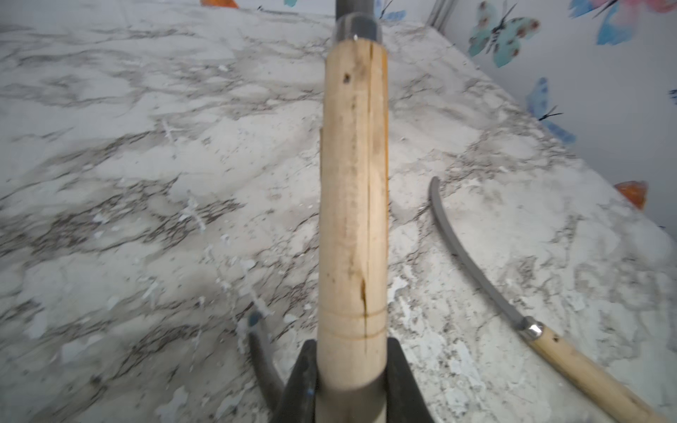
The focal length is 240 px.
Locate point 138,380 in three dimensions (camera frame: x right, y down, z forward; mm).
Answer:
(-110, 84, 128)

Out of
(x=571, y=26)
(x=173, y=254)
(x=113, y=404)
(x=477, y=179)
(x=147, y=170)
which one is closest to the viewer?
(x=113, y=404)

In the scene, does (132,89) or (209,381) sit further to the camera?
(132,89)

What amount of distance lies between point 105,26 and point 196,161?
0.689 ft

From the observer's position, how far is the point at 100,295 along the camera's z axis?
142 millimetres

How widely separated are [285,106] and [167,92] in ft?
0.38

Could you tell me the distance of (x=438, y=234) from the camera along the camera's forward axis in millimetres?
242

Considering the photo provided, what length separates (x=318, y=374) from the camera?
0.07 m

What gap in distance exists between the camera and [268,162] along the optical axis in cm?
22.8

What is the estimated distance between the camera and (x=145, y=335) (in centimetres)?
13.9

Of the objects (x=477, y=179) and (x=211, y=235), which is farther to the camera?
(x=477, y=179)

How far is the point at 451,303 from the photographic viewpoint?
205 millimetres

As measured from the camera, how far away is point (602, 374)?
0.620 feet

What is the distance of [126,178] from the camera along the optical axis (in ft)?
0.60

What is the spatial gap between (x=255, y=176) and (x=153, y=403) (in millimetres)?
156

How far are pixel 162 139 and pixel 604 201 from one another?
1.959ft

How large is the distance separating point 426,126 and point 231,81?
0.26m

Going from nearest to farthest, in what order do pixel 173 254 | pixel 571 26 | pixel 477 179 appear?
1. pixel 173 254
2. pixel 477 179
3. pixel 571 26

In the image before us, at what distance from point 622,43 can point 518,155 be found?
268mm

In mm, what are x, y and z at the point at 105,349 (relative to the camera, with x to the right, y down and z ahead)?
(-130, 69, 131)

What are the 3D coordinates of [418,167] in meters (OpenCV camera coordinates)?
(0.092, -0.053, 0.286)

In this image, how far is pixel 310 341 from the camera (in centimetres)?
8.5
